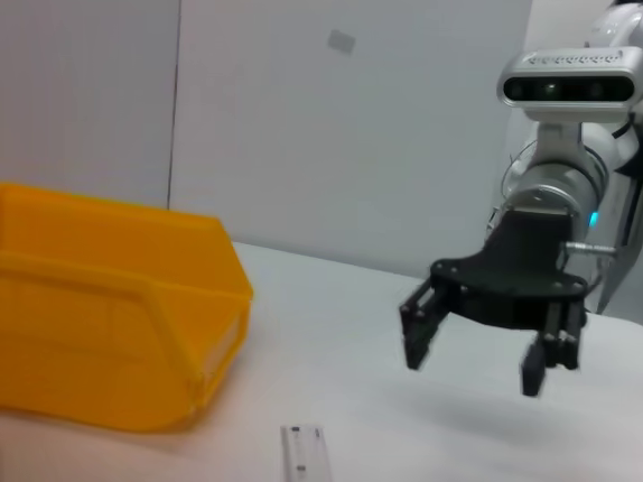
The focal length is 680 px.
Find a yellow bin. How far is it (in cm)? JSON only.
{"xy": [126, 299], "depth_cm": 42.6}
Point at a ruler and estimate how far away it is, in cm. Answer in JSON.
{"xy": [305, 445], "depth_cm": 47.8}
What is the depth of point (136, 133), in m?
0.785
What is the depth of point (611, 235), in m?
2.077
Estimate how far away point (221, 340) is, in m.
0.486
